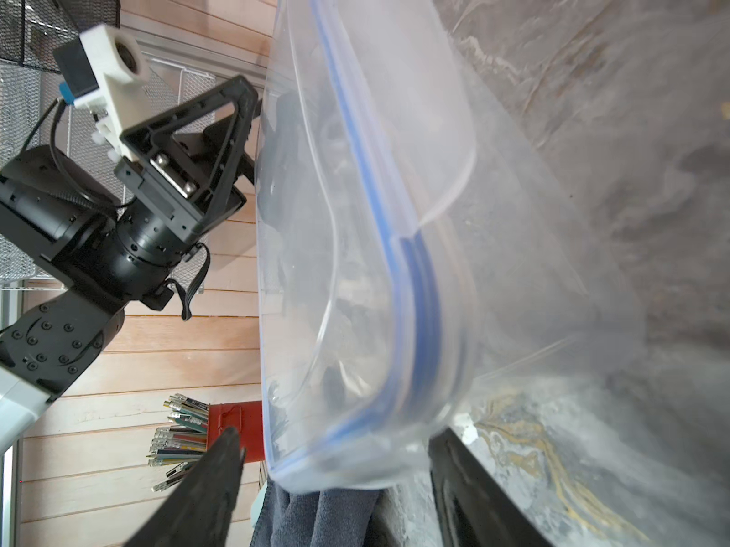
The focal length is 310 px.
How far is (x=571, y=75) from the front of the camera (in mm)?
116

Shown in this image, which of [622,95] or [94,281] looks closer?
[622,95]

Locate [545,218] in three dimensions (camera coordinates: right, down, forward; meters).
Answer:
(0.068, -0.020, 0.122)

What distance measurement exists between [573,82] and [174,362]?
2.205 feet

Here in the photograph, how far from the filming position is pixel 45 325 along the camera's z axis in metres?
0.203

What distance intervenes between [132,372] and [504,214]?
2.173ft

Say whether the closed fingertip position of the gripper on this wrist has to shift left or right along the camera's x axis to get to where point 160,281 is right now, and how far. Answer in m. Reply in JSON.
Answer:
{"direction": "left", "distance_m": 0.169}

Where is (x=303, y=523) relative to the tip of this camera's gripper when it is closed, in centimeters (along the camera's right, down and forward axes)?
(-3.5, 10.9, 11.0)

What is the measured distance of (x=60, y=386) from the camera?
0.213 meters

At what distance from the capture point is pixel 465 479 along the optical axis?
0.241 ft

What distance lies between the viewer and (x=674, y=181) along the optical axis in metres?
0.091

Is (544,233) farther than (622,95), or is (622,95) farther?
(544,233)

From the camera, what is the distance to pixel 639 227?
0.098m

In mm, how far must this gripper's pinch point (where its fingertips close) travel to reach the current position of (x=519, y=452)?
79

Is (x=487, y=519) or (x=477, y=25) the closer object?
(x=487, y=519)

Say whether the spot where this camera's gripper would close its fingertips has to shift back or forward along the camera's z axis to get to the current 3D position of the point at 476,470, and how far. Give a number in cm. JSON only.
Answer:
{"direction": "back", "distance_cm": 2.0}

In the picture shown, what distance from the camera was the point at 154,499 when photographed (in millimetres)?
571

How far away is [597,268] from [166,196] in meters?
0.221

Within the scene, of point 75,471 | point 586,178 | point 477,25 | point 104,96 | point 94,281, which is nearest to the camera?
point 586,178

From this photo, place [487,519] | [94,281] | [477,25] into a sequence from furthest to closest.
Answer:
[94,281] → [477,25] → [487,519]

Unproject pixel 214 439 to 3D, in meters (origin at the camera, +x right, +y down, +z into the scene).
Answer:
(-0.231, 0.236, 0.449)

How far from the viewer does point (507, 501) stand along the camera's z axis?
0.067 meters

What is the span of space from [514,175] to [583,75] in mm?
36

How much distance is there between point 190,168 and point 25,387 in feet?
0.649

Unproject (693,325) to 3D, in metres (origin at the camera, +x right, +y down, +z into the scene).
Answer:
(0.084, 0.012, 0.087)

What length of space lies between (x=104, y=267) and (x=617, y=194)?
12.07 inches

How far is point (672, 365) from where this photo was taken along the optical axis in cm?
9.1
